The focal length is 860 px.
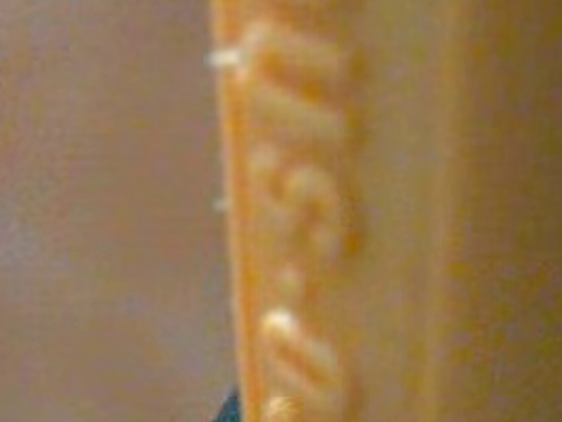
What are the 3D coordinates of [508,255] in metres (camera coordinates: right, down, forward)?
(0.013, 0.002, 0.046)

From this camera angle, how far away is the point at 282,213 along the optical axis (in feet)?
0.179

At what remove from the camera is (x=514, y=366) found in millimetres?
49

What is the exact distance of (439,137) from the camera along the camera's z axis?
0.148 feet

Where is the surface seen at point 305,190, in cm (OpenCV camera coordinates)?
(0.2, -0.1, 5.2)

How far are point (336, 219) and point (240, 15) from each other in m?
0.014

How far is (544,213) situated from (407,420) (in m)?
0.017

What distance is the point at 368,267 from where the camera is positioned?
51mm

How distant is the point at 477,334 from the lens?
49mm

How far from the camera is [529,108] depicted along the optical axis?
42 millimetres

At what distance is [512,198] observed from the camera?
0.147ft

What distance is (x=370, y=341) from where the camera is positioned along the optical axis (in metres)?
0.053

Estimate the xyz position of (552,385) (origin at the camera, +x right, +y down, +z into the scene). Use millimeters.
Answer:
(16, 10, 49)

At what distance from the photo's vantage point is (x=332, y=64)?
4.8cm
